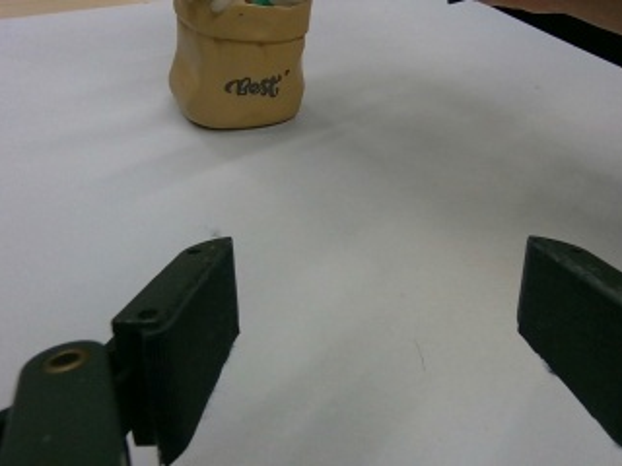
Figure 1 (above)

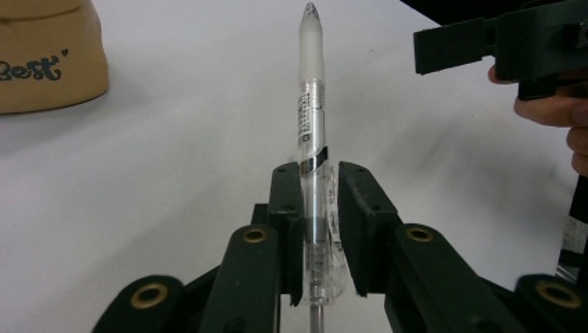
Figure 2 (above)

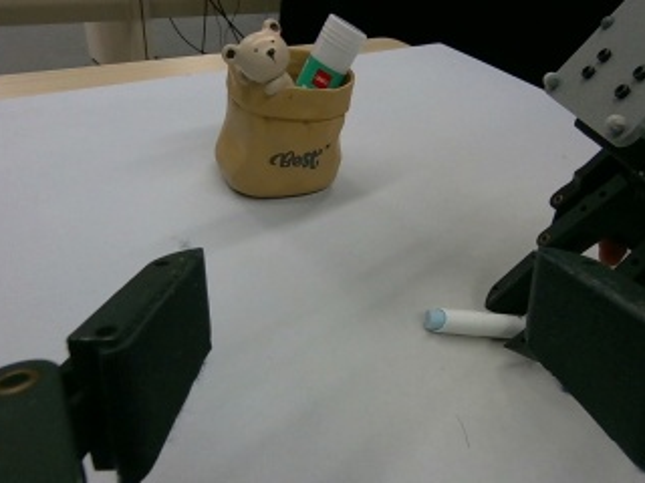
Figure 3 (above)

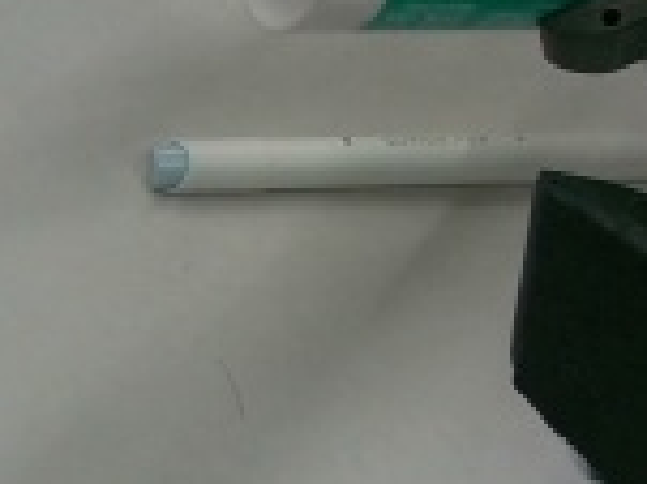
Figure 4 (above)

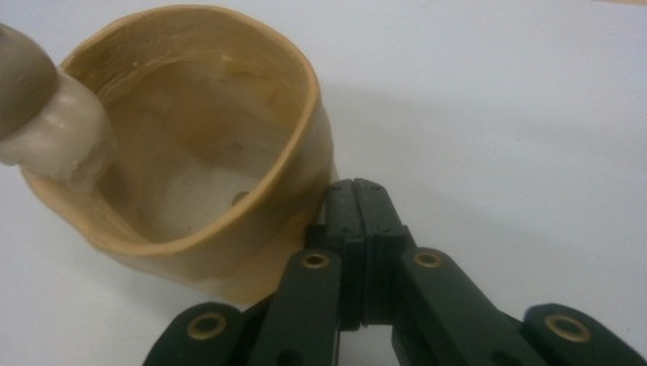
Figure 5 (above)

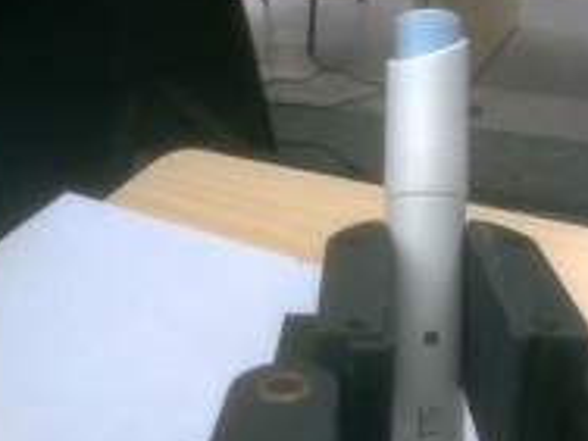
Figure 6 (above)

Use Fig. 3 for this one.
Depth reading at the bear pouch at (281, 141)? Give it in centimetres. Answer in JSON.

{"answer_cm": 25.8}

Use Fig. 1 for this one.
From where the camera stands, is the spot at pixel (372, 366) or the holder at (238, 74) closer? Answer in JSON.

{"answer": "spot at pixel (372, 366)"}

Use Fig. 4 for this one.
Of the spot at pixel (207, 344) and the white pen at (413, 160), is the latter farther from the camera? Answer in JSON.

{"answer": true}

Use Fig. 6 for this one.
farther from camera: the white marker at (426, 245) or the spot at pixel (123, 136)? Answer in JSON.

{"answer": "spot at pixel (123, 136)"}

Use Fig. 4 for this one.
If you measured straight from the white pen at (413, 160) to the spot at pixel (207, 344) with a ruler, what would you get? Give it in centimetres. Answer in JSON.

{"answer_cm": 7.3}

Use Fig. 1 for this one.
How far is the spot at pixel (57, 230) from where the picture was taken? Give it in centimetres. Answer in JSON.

{"answer_cm": 20.1}

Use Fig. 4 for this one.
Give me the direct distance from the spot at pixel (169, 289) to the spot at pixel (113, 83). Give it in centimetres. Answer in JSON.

{"answer_cm": 6.6}

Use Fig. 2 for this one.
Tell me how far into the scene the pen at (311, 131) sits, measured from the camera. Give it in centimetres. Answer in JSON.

{"answer_cm": 9.4}

